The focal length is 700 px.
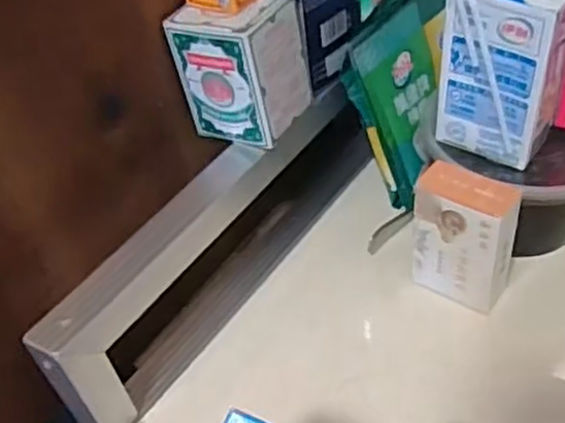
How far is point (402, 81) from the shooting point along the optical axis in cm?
50.2

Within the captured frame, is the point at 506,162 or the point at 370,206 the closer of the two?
the point at 506,162

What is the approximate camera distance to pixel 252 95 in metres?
0.433

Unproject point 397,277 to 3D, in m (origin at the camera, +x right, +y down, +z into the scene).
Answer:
(0.080, 0.046, 0.478)

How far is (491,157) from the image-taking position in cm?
44.7

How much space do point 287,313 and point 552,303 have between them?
182 millimetres

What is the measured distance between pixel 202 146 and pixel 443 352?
22.9 centimetres

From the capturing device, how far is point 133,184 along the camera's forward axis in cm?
45.1

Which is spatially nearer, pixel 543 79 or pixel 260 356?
pixel 543 79

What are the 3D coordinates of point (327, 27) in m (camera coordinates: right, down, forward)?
(0.032, -0.116, 0.480)

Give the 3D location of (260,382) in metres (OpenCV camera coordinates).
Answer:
(-0.013, 0.107, 0.429)

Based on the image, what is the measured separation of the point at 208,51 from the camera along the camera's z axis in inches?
16.85

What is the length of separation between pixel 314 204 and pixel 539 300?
191 millimetres

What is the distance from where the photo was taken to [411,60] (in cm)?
50.9

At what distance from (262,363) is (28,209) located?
159 mm

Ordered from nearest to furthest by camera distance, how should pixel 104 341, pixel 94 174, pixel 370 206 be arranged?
pixel 104 341 → pixel 94 174 → pixel 370 206

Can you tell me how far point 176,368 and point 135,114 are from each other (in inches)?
6.13

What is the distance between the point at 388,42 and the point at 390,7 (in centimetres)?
2.9

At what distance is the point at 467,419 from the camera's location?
0.392 m

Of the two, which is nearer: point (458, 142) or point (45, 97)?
point (45, 97)

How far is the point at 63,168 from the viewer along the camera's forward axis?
405 mm

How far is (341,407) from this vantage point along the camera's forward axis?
1.348 ft

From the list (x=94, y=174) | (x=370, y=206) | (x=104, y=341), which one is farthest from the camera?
(x=370, y=206)
